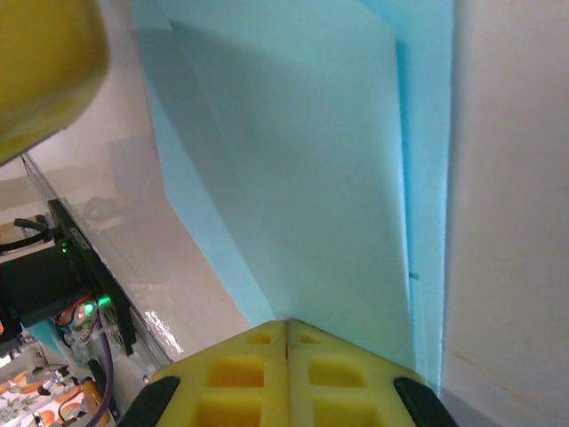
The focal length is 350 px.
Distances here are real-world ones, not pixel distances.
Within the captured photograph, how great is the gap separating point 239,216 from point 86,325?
30.8 centimetres

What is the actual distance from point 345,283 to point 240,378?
0.098ft

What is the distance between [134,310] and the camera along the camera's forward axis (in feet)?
0.873

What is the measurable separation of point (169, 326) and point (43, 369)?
4.041 feet

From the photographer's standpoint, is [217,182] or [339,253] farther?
[217,182]

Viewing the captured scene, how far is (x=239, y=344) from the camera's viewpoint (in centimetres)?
7.7

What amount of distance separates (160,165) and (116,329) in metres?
0.225

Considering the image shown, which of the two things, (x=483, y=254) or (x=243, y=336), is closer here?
(x=483, y=254)

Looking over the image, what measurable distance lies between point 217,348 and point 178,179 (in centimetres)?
6.5

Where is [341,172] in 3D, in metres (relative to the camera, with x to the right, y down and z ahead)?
(0.011, -0.008, 0.064)

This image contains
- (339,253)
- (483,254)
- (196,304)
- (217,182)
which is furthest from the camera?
(196,304)

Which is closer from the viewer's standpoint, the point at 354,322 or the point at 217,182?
the point at 354,322

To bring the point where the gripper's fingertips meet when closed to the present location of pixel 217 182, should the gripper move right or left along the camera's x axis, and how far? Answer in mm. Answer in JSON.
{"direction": "left", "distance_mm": 20}

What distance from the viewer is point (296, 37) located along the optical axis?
2.41 inches

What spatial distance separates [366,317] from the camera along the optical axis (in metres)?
0.071

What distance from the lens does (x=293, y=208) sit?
0.078 metres

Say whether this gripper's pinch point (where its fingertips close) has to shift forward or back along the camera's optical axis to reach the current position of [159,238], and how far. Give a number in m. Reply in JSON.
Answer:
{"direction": "forward", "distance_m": 0.063}

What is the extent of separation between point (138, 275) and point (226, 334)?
0.344 ft

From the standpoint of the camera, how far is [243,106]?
7.9cm

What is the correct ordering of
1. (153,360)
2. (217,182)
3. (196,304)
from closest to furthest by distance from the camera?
1. (217,182)
2. (196,304)
3. (153,360)

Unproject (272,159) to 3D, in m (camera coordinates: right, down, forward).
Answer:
(-0.002, -0.012, 0.078)

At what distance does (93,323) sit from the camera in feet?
1.079

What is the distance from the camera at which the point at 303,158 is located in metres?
0.070

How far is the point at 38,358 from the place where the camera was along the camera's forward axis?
1099 mm

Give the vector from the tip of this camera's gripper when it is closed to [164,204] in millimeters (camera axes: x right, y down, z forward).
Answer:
(-48, -37, 44)

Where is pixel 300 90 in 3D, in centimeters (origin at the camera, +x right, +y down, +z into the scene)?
(0.3, -2.3, 6.5)

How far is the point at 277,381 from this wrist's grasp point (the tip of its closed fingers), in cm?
3.1
